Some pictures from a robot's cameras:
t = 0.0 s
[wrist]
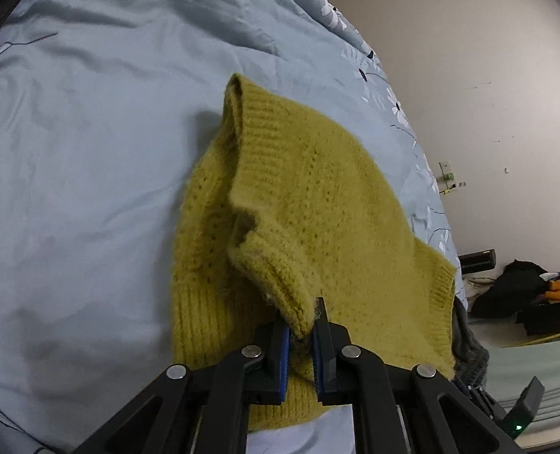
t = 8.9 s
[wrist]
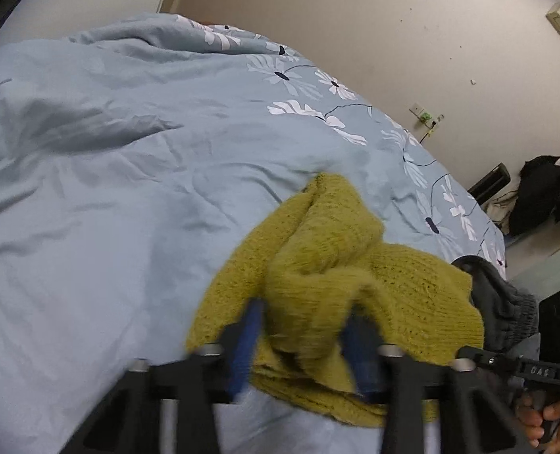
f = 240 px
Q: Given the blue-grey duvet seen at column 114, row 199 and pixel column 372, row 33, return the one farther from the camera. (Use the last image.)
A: Pixel column 372, row 33, it's more distant.
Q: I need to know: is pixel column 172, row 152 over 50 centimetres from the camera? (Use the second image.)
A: No.
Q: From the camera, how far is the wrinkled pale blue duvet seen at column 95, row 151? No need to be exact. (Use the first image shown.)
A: Depth: 14 centimetres.
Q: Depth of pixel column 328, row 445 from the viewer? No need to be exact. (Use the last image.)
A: Close to 13 centimetres.
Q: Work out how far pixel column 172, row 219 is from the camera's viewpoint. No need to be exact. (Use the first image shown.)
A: It's roughly 17 centimetres from the lens.
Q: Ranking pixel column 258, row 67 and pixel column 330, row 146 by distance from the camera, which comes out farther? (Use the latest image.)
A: Pixel column 258, row 67 is further.
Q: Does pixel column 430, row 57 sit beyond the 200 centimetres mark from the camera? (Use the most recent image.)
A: No.
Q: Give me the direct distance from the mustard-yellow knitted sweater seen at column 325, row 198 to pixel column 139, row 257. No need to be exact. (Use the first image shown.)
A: Roughly 14 centimetres.
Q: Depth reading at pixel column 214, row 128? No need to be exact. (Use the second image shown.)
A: I'd estimate 29 centimetres.
